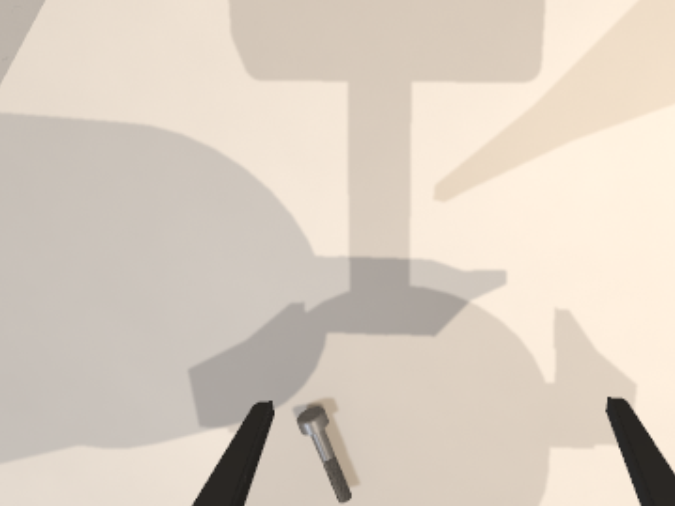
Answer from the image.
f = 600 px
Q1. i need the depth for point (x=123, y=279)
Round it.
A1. 25 centimeters

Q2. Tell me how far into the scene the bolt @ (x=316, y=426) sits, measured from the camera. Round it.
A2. 23 centimeters

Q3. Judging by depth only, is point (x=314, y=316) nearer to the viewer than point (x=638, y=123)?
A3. no

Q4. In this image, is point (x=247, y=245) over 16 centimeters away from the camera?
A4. yes

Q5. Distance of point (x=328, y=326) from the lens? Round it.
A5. 23 centimeters

